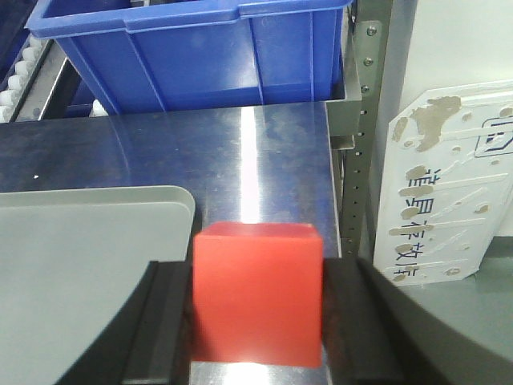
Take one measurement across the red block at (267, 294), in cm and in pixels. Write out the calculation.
Physical size ≈ 3.3 cm
Edge pixels: (193, 294), (320, 295)
Size in pixels = sqrt((320 - 193)^2 + (295 - 294)^2) = 127 px
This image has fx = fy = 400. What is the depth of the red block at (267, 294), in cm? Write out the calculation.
Distance from the camera = focal length * physical size / size in pixels = 400 * 3.3 / 127 = 10.4 cm
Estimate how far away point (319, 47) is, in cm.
44.9
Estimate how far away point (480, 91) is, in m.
0.726
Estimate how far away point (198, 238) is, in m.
0.102
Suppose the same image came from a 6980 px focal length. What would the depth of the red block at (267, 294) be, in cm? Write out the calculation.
Distance from the camera = focal length * physical size / size in pixels = 6980 * 3.3 / 127 = 181.4 cm
